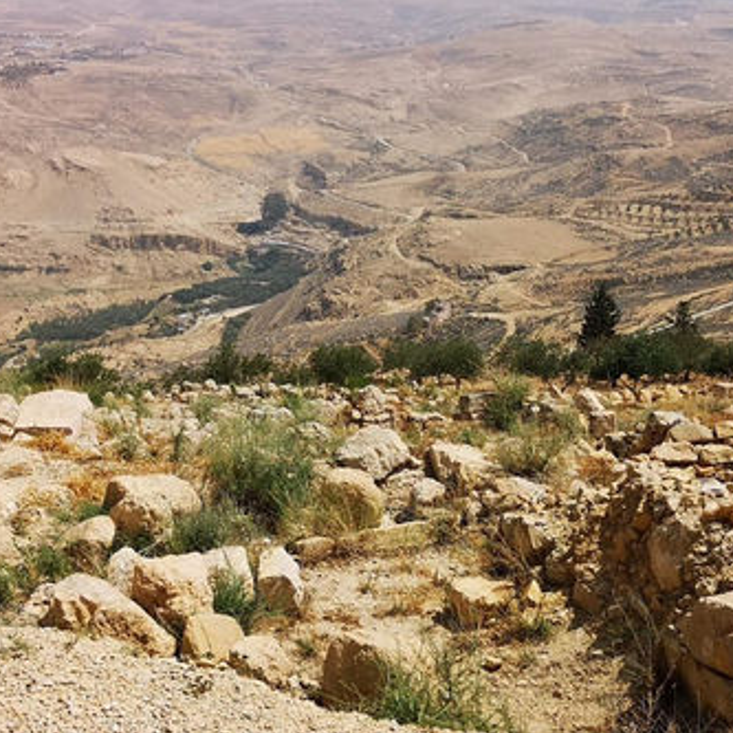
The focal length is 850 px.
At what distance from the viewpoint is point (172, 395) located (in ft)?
43.0

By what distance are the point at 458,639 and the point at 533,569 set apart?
3.74 ft

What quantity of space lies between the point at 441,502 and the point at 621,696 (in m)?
2.89

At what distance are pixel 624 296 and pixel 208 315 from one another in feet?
102

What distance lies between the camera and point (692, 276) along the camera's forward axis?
4831cm

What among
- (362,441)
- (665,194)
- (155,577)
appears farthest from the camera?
(665,194)

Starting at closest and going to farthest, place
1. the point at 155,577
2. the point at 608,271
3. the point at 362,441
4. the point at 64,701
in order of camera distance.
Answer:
the point at 64,701, the point at 155,577, the point at 362,441, the point at 608,271

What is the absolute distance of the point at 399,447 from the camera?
9714 mm

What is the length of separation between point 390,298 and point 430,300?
317 centimetres

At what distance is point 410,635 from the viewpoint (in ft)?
20.7

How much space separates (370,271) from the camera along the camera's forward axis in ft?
203

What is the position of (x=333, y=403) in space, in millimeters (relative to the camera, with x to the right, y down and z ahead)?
(-522, 524, 12653)

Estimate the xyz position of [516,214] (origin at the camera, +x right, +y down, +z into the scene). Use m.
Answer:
(13.37, -13.96, 77.93)

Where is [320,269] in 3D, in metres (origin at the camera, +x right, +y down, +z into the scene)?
(-3.95, -8.11, 69.79)

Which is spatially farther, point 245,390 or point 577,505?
point 245,390

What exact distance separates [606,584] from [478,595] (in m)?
0.98

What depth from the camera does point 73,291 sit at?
71.7m

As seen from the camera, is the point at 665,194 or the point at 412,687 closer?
the point at 412,687

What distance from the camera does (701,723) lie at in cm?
559

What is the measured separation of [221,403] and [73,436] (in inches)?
114

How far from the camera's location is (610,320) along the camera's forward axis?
29.0m

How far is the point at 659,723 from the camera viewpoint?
574 centimetres
